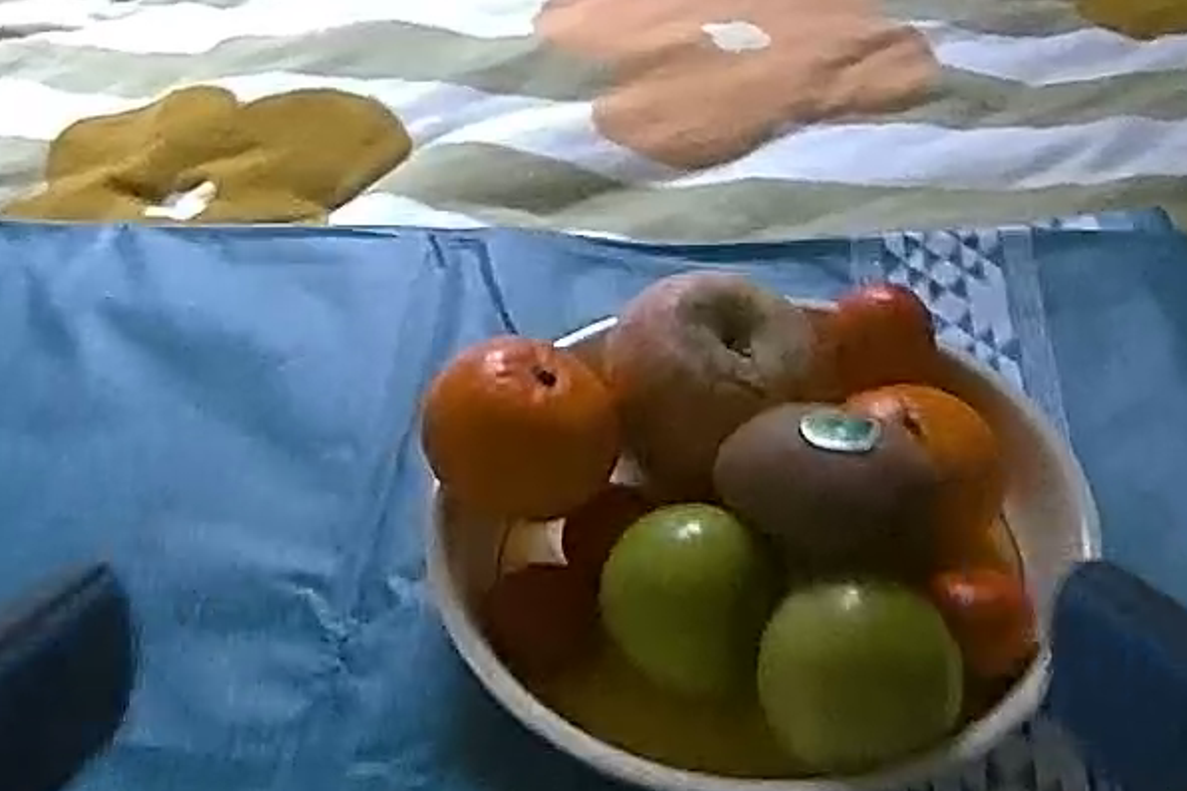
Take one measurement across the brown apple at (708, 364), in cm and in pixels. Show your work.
Physical size ≈ 6.7 cm
Endpoints: (626, 433), (787, 299)
Size in the image = √((787 - 626)² + (433 - 299)²) = 209 px
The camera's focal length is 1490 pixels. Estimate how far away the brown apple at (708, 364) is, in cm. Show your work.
Depth = focal length × physical size / size in the image = 1490 × 6.7 / 209 = 47.8 cm
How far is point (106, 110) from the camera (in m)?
1.057
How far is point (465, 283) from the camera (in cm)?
58.1
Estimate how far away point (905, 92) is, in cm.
103.0
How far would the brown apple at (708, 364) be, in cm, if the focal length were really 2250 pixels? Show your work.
Depth = focal length × physical size / size in the image = 2250 × 6.7 / 209 = 72.1 cm
